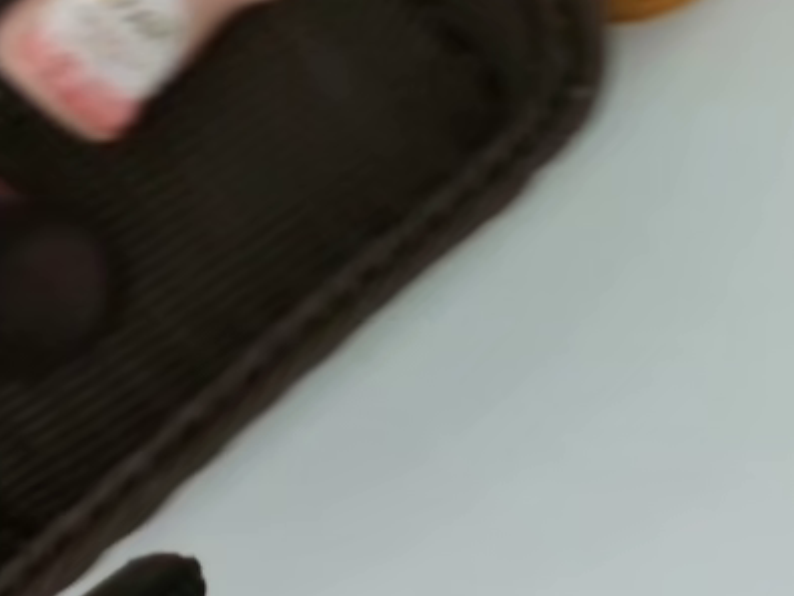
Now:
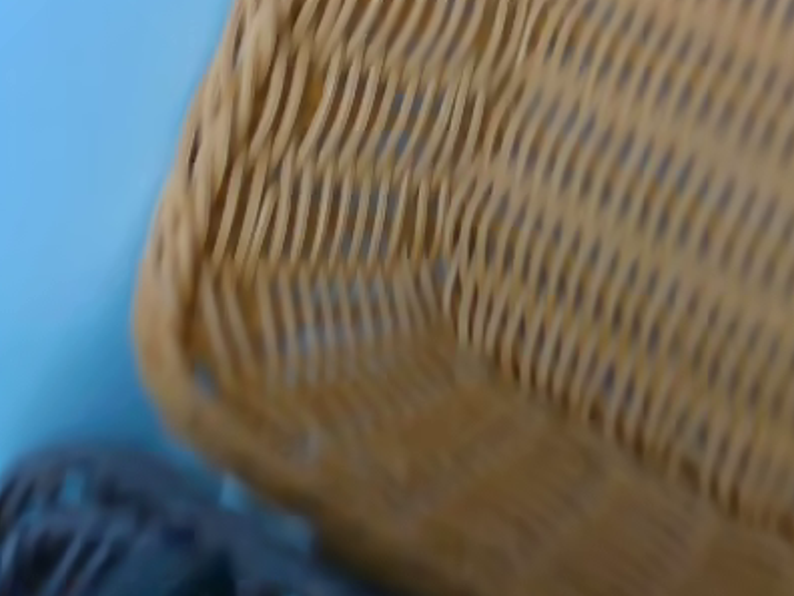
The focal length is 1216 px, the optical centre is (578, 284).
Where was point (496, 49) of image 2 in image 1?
out of view
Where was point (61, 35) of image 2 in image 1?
out of view
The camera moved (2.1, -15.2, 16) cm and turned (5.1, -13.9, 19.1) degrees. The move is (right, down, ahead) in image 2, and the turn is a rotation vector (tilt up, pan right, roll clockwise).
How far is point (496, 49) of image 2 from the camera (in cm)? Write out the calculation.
Match in image 1: out of view, so can't triangulate
Depth: about 25.6 cm
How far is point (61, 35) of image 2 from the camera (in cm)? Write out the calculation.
Match in image 1: out of view, so can't triangulate
Depth: about 29.8 cm
